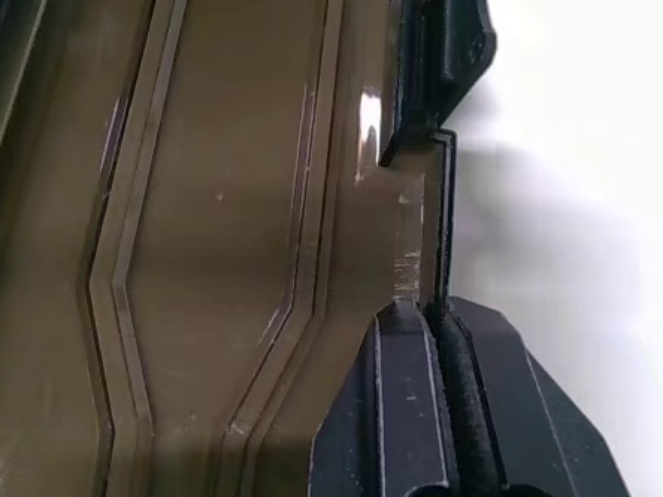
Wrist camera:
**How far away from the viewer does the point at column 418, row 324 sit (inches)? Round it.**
3 in

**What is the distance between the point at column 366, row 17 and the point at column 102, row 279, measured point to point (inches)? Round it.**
3 in

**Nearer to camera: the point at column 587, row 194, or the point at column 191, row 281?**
The point at column 191, row 281

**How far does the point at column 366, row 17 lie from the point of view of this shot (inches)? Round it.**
5 in

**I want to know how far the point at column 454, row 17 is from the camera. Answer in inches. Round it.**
4 in

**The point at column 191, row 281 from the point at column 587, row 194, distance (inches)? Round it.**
4 in

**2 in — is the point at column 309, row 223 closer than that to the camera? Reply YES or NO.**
NO

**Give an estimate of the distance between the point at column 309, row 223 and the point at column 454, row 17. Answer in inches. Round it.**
2 in

